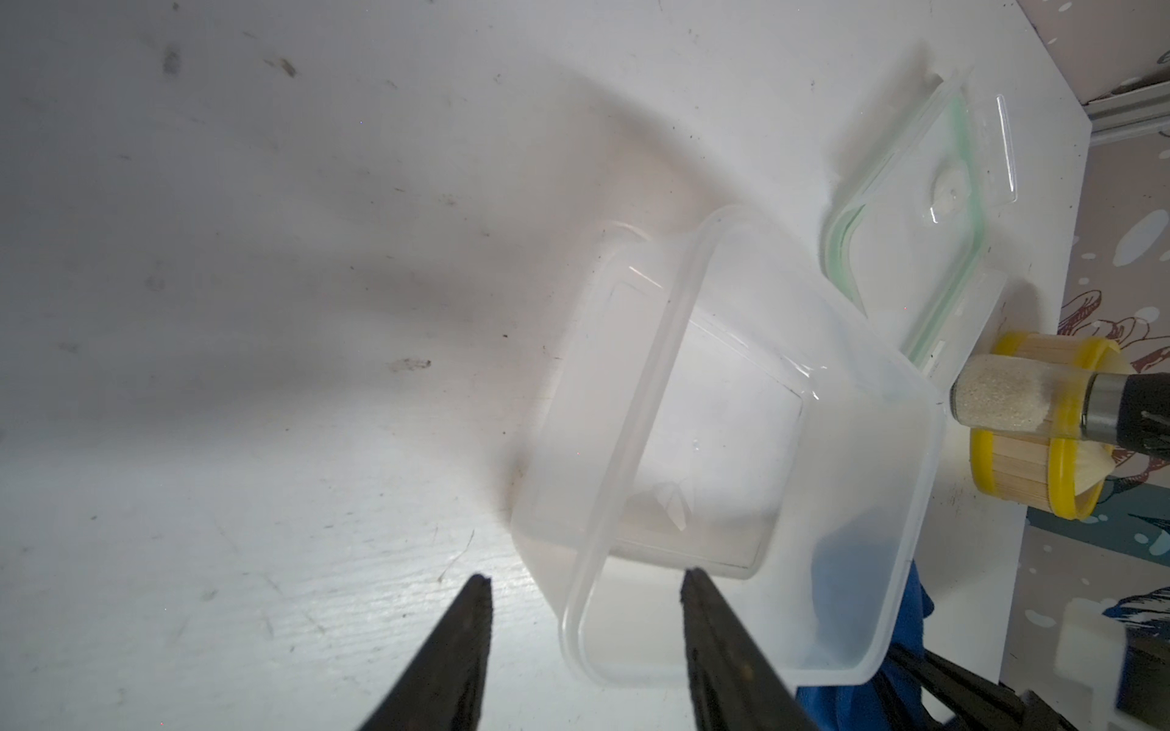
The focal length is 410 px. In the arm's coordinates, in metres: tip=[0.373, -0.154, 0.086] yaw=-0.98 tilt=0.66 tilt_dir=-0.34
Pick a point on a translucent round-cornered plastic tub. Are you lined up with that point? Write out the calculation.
Translucent round-cornered plastic tub: pixel (737, 445)
Spot straight below the gripper: (479, 484)
Gap right in the image: about 0.144 m
Gap up in the image: about -0.006 m (measured in the arm's xy plane; from this camera angle, the point appears above the landing spot)
Image right, in the arm's axes = (cos(yaw), sin(yaw)) = (cos(-0.98), sin(-0.98)) = (0.557, -0.830)
Image up, in the arm's axes = (-sin(yaw), cos(yaw)) = (0.830, 0.557)
Move = gap right * image right + gap up * image up = 0.144 * (0.557, -0.830) + (-0.006) * (0.830, 0.557) = (0.075, -0.123) m
New position = tip + move = (0.373, -0.154) + (0.075, -0.123) = (0.448, -0.277) m
Length of the move = sqrt(0.075^2 + (-0.123)^2) = 0.144 m
Lined up (within 0.02 m)? 0.144 >= 0.02, so no
